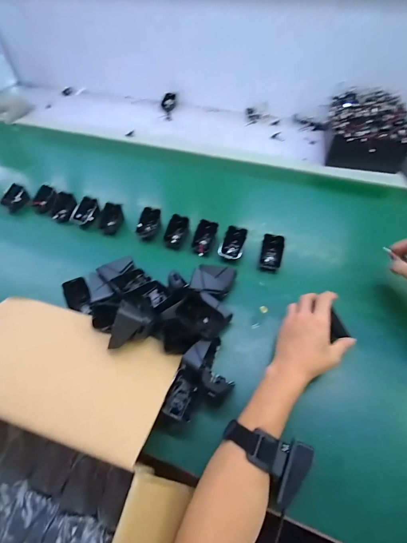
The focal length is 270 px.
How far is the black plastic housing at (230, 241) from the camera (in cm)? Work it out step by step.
Opposite edges: (236, 226), (228, 260)
Actual size ≈ 7.1 cm
Apparent size = √((236 − 228)² + (260 − 226)²) = 35 px
Depth = focal length × actual size / apparent size = 270 × 7.1 / 35 = 54.8 cm
